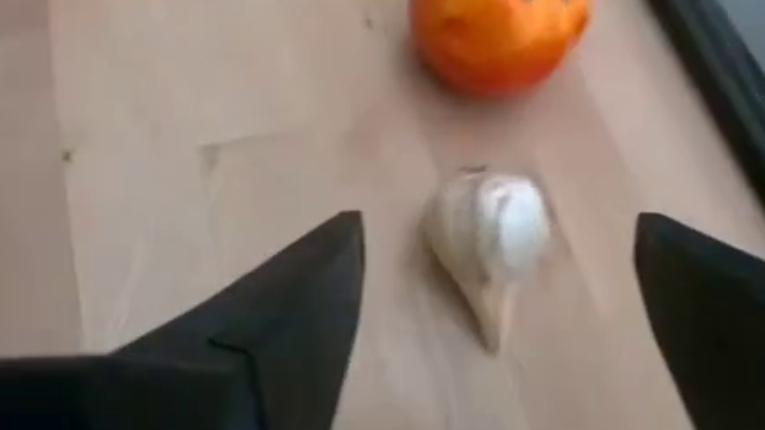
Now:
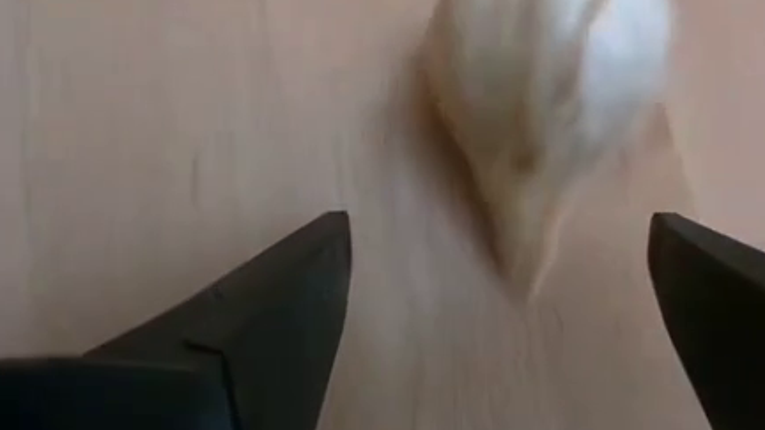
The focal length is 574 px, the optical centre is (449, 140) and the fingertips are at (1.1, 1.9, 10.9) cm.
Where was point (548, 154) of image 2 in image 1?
[493, 275]
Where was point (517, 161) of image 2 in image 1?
[480, 279]
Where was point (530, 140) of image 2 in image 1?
[483, 270]
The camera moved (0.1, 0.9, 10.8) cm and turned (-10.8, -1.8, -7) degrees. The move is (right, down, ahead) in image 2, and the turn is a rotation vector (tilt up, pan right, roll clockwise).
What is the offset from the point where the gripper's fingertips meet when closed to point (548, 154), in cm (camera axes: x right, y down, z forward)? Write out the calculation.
In image 1: (493, 275)
Lens distortion: small
Corrected for the turn = (493, 275) rotated by (10.8, 1.8, 7) degrees = (500, 170)
Disparity in x = 500 - 548 = -48 px
Pixels from centre = 500 - 449 = 51 px
Depth = (focal length × move right - pixels from centre × move ahead) / disparity = (574 × 0.1 - 51 × 10.8) / (-48) = (57.4 - 550.8) / (-48) = -493.4 / (-48) = 10.3 cm
Right of the camera = (x - centre x) × depth / focal length = (548 - 449) × 10.3 / 574 = 1.8 cm
Down from the camera = (y - centre y) × depth / focal length = (154 - 140) × 10.3 / 574 = 0.3 cm
Offset = (right, down, depth) - fingertips = (1.8, 0.3, 10.3) - (1.1, 1.9, 10.9) = (0.7, -1.6, -0.6) cm
Would the fingertips close on that exact spot? maybe
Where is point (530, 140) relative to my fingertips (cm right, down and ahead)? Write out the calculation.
In image 1: (483, 270)
Lens distortion: small
Corrected for the turn = (483, 270) rotated by (10.8, 1.8, 7) degrees = (491, 164)
Disparity in x = 491 - 530 = -39 px
Pixels from centre = 491 - 449 = 42 px
Depth = (focal length × move right - pixels from centre × move ahead) / disparity = (574 × 0.1 - 42 × 10.8) / (-39) = (57.4 - 453.6) / (-39) = -396.2 / (-39) = 10.2 cm
Right of the camera = (x - centre x) × depth / focal length = (530 - 449) × 10.2 / 574 = 1.4 cm
Down from the camera = (y - centre y) × depth / focal length = (140 - 140) × 10.2 / 574 = 0.0 cm
Offset = (right, down, depth) - fingertips = (1.4, 0.0, 10.2) - (1.1, 1.9, 10.9) = (0.3, -1.9, -0.7) cm
Would the fingertips close on that exact spot? no
